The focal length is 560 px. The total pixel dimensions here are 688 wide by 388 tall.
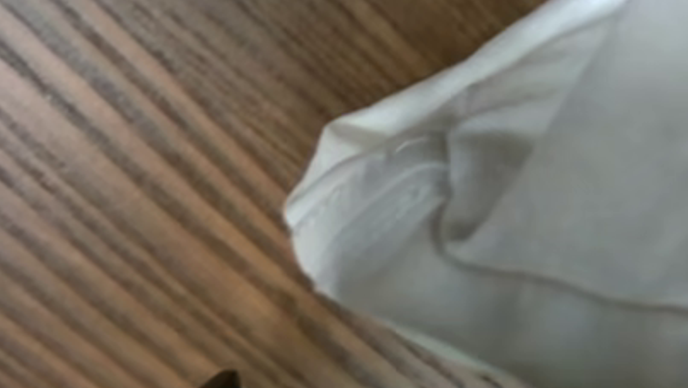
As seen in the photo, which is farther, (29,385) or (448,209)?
(29,385)

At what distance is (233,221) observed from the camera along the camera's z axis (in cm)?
9.5

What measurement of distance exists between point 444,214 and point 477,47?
0.088ft

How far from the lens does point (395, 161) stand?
0.287 feet

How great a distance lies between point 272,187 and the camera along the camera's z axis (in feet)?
0.301

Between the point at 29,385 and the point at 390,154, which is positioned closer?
the point at 390,154

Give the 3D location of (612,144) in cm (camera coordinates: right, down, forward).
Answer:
(4.2, -0.8, 8.3)

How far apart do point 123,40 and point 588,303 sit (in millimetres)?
86

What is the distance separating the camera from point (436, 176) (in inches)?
3.45

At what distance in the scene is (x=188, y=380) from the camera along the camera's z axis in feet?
0.361

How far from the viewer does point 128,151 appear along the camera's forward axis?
0.298ft

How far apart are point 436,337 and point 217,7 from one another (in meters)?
0.066

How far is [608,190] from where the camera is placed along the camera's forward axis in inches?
3.37

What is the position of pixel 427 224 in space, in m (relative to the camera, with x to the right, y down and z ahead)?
(0.014, 0.005, 0.091)

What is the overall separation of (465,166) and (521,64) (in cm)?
1.8

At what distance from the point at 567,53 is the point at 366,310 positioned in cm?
5.4

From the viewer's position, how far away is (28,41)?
0.277 ft

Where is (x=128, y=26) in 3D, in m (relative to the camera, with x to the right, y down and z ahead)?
(-0.030, -0.024, 0.083)

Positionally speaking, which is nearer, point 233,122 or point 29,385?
point 233,122

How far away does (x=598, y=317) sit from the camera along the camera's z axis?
0.095 meters

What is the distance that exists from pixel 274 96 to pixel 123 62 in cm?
2.2
